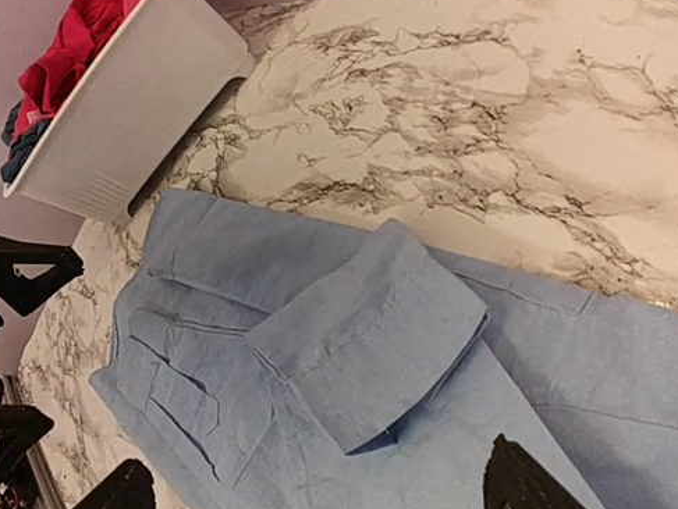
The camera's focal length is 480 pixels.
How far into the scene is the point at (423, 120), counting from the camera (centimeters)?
36.6 centimeters
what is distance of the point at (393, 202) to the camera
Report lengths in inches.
14.0 inches
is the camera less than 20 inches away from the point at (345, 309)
yes
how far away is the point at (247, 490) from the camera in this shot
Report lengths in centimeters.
31.7 centimeters
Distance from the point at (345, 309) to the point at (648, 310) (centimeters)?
17.8 centimeters
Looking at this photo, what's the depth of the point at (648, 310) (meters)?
0.221 meters
